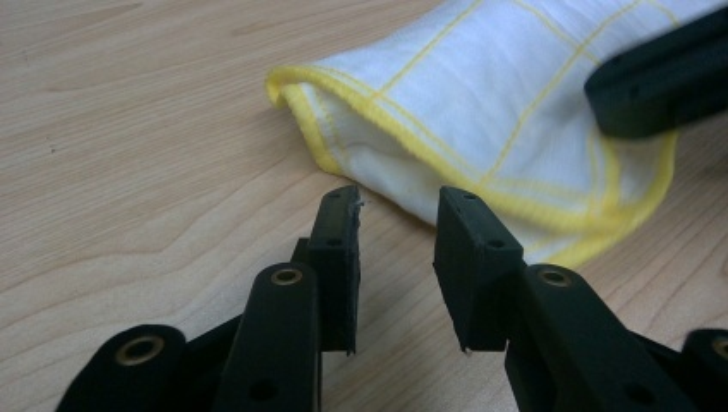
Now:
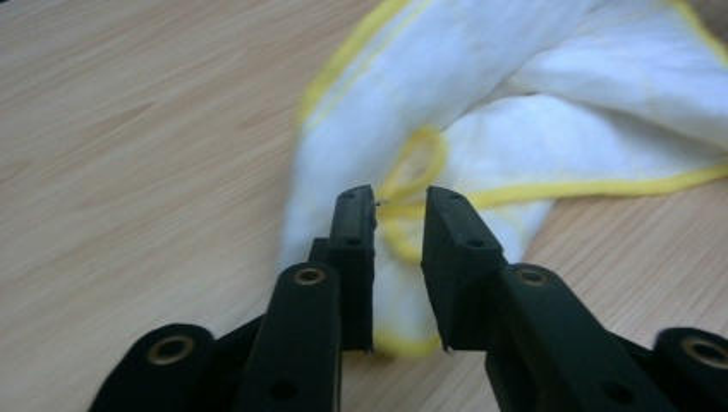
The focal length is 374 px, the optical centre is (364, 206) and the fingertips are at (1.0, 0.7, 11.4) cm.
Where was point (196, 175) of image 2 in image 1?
[181, 73]
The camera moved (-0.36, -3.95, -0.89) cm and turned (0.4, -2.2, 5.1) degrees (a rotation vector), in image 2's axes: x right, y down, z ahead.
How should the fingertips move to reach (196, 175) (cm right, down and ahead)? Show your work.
Same point in image 1: (181, 73)
Lens distortion: small
Without the rotation = (181, 73) rotated by (-0.4, 2.2, -5.1) degrees = (188, 94)
Shift in y = 94 - 175 = -81 px
Pixels from centre = 94 - 206 = -112 px
Depth = (focal length * move down - pixels from centre * move ahead) / shift = (374 * (-3.95) - (-112) * (-0.89)) / (-81) = (-1477.3 - 99.68) / (-81) = -1576.98 / (-81) = 19.5 cm
Right of the camera = (x - centre x) * depth / focal length = (196 - 364) * 19.5 / 374 = -8.8 cm
Down from the camera = (y - centre y) * depth / focal length = (175 - 206) * 19.5 / 374 = -1.6 cm
From the fingertips = (right, down, depth) - fingertips = (-8.8, -1.6, 19.5) - (1.0, 0.7, 11.4) = (-9.8, -2.3, 8.1) cm
Would closing now pinch that exact spot? no
